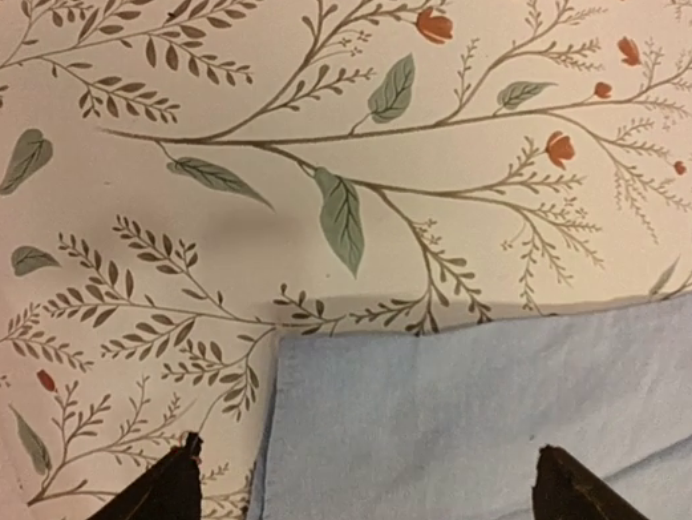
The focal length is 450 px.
Prompt: Between the spot at <662, 134> and the spot at <16, 351>, which is nearer the lens?
Response: the spot at <16, 351>

Prompt: distance from camera to the spot at <243, 351> in centimeters?
Response: approximately 16.2 cm

Prompt: How much further from the lens than the spot at <169, 488> is the spot at <461, 262> in centimeters?
Response: approximately 9.1 cm

Prompt: how far the spot at <16, 351> from the spot at <169, 488>
Report lengths in centimeters.
Response: approximately 12.1 cm

